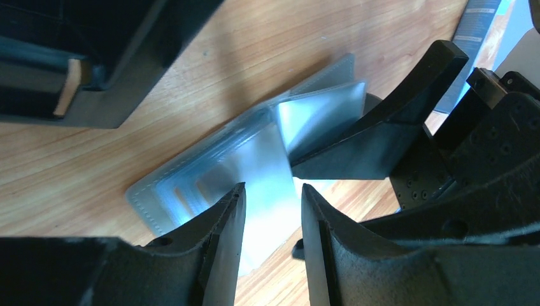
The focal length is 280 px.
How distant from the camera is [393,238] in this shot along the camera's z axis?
0.125 meters

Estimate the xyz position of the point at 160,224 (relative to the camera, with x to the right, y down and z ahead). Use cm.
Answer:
(-5.6, 3.4, 13.5)

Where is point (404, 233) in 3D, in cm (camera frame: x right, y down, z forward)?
(5.8, 3.5, 12.3)

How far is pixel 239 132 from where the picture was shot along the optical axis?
0.475ft

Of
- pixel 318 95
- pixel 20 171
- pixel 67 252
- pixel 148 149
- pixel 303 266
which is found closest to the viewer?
pixel 67 252

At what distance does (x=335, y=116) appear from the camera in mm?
184

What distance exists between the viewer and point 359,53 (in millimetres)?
205

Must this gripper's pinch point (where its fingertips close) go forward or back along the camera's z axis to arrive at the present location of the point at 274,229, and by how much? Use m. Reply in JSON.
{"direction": "forward", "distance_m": 0.037}

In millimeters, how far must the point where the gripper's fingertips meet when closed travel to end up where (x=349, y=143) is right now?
63

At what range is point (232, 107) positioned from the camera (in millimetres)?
145

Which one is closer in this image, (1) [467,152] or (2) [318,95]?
(1) [467,152]

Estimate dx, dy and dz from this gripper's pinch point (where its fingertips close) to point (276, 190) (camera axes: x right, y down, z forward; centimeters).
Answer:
(0.2, 0.5, 2.6)

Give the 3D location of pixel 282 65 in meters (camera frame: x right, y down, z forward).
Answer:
(0.004, -0.052, 0.158)

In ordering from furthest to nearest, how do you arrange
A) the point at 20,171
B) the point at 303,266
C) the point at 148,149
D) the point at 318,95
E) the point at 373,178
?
the point at 303,266 > the point at 373,178 > the point at 318,95 > the point at 148,149 > the point at 20,171

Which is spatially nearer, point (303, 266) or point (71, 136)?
point (71, 136)

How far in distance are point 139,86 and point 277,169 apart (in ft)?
0.373

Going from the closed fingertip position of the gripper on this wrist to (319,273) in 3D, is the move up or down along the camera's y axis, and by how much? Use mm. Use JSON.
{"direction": "down", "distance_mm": 20}

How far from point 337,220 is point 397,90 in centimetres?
11.3

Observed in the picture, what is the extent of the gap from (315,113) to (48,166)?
135 mm

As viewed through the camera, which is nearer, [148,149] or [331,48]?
[148,149]

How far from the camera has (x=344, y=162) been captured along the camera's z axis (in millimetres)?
191

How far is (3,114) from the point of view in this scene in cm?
6.1

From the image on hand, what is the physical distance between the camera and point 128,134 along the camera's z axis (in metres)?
0.114

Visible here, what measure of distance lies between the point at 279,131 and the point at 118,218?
9.4 centimetres

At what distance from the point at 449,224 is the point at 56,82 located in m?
0.140

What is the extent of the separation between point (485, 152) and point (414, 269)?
0.126 meters

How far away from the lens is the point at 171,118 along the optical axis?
0.125 m
